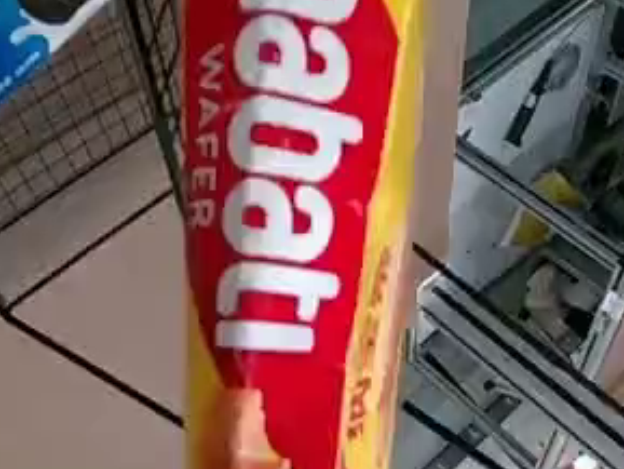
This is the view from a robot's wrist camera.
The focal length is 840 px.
Query: Depth of the yellow packet at column 283, row 240 from the viewer?
Result: Its depth is about 9.5 cm.
Query: Depth of the surface at column 294, row 230 from the viewer?
Result: Its depth is about 9.5 cm.
Query: Depth of the surface at column 385, row 193 from the viewer?
Result: Its depth is about 10.5 cm.
Query: Depth of the surface at column 439, row 197 from the viewer?
Result: Its depth is about 83.5 cm.
Query: Depth of the surface at column 519, row 72 from the viewer?
Result: Its depth is about 219.8 cm.
Query: Depth of the surface at column 247, row 14 from the viewer?
Result: Its depth is about 9.2 cm.
Query: Can you tell how far the surface at column 195, row 139 is from the camera?
Result: Depth: 9.6 cm.
